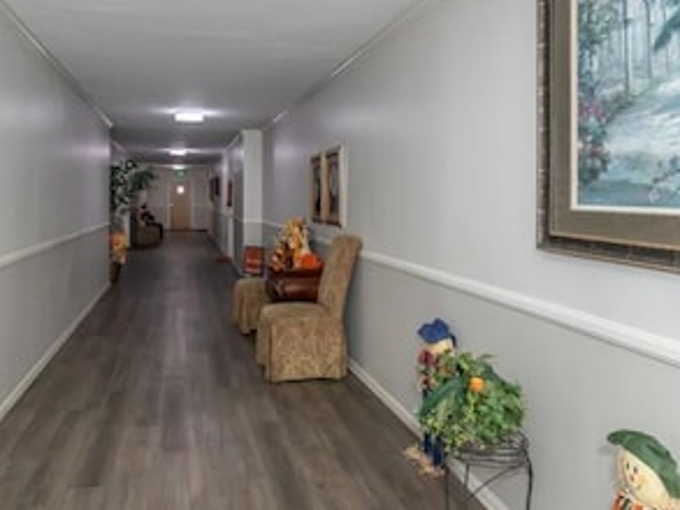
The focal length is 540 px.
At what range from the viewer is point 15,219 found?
317 centimetres

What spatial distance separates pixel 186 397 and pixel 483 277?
7.18 feet

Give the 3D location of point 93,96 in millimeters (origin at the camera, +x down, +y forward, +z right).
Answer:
(-1742, 5328, -2706)

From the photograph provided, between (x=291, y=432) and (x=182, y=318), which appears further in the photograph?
(x=182, y=318)

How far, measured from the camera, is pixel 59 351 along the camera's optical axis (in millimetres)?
4391

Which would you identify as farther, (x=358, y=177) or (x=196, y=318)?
(x=196, y=318)

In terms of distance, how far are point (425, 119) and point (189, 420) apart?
7.55 ft

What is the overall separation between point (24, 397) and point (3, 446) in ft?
2.32

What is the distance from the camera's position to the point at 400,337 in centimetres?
361

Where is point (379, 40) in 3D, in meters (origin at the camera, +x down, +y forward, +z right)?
(-1.52, 3.74, 0.24)

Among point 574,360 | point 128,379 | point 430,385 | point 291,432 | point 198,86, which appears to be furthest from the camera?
point 198,86

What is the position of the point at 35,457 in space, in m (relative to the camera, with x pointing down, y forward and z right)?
(1.06, 2.69, -1.61)

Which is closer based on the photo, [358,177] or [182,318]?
[358,177]

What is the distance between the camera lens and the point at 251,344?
5121 mm

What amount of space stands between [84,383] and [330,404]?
70.2 inches

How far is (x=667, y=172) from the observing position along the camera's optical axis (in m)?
1.68

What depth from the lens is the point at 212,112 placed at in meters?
6.55

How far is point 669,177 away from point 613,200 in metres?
0.21

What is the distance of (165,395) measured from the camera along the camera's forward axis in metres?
3.71

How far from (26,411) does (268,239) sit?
4943 mm

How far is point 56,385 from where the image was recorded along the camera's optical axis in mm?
3673

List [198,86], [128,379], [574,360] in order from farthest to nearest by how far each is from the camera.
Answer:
[198,86], [128,379], [574,360]

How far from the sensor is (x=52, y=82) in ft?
12.9
